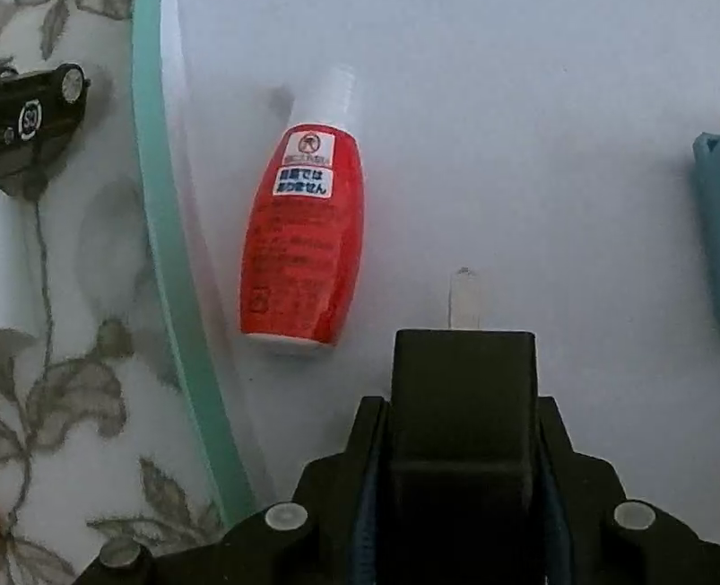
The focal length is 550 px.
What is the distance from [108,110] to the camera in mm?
154

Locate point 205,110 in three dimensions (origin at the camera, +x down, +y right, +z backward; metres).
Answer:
(-0.052, -0.046, -0.150)

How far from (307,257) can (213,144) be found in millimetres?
53

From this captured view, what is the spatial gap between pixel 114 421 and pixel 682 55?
8.51 inches

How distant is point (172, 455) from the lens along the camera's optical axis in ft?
0.428

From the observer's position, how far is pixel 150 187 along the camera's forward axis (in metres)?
0.116

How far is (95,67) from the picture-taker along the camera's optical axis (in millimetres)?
158

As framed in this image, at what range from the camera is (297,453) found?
0.128m

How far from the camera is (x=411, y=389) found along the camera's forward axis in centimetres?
9.9

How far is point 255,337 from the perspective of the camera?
118 mm

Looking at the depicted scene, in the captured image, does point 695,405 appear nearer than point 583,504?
No

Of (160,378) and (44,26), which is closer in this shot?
(160,378)

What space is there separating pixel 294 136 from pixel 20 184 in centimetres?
9.3

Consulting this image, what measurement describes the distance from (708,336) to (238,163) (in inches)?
5.57

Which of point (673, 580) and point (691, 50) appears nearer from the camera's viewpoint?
point (673, 580)

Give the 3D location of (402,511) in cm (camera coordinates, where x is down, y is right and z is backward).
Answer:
(3.9, 0.6, -9.2)

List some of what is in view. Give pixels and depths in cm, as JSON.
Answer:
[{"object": "tray", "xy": [153, 160], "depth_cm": 12.0}]

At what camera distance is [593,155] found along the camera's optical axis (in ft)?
0.485
